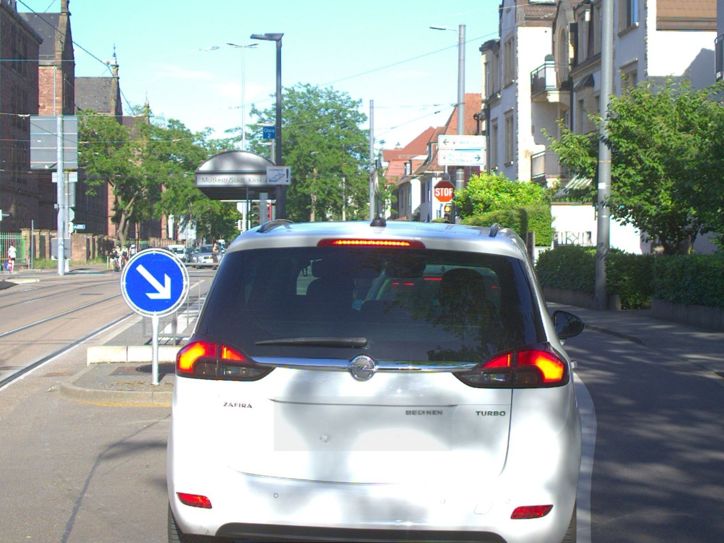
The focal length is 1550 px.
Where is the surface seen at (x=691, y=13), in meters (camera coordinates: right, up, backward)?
(10.54, 8.20, -49.70)

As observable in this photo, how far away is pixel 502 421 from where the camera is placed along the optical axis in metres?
6.25

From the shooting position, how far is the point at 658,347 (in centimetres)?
2406

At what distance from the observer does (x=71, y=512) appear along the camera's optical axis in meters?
8.74

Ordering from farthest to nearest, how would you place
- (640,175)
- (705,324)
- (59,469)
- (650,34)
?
(650,34) > (640,175) > (705,324) > (59,469)

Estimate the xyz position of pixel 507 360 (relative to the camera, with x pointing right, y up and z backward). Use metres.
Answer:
(0.59, -0.36, -6.28)

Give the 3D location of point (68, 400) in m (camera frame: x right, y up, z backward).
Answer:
(-2.80, -1.23, -14.78)

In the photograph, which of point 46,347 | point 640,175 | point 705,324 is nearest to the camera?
point 46,347

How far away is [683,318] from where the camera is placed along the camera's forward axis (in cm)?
2976

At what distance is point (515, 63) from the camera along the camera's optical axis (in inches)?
2800

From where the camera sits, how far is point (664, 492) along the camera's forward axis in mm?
10140

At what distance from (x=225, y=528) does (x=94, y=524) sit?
2309 mm

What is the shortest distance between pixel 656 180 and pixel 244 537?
29703mm

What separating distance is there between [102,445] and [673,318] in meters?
20.0

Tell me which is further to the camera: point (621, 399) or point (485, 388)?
point (621, 399)

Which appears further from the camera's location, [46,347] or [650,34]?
[650,34]

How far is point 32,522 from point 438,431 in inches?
124

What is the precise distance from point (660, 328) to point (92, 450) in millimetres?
17738

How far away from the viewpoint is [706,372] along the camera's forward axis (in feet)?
64.2

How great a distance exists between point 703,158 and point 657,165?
173 inches

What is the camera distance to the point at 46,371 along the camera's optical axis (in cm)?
1833

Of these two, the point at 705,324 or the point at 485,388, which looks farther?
the point at 705,324

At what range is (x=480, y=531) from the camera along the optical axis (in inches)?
244
